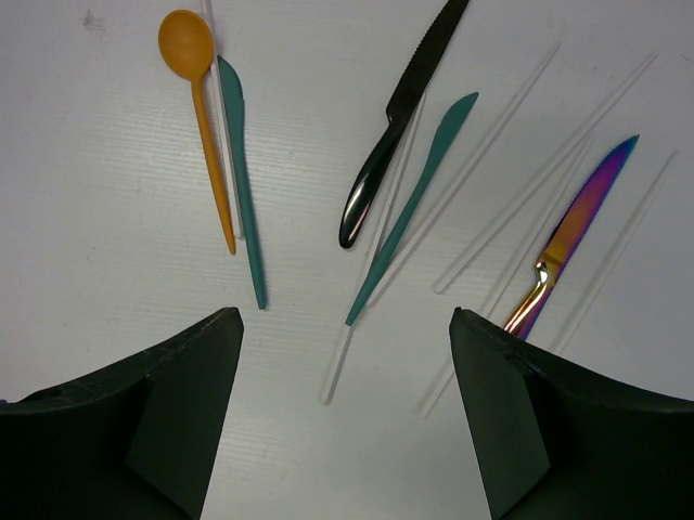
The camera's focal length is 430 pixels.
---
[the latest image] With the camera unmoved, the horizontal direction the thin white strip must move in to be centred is left.
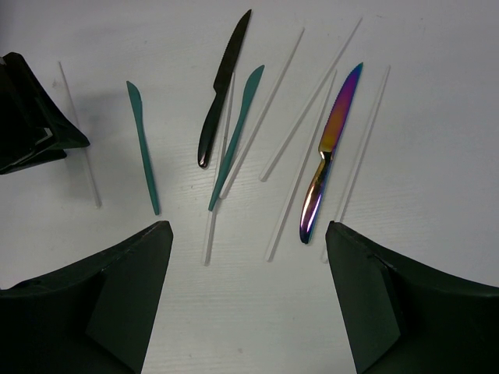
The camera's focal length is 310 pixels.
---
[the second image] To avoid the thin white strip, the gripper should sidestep right.
